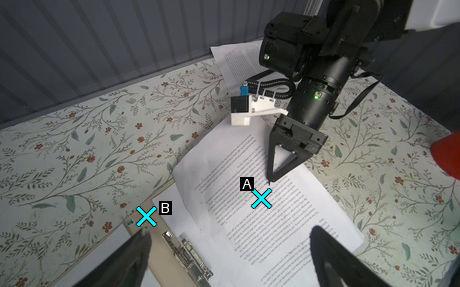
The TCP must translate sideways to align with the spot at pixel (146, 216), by 15.4 cm left.
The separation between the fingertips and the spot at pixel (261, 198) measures 20.3 cm.
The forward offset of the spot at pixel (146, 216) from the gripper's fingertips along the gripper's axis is 15.5 cm.
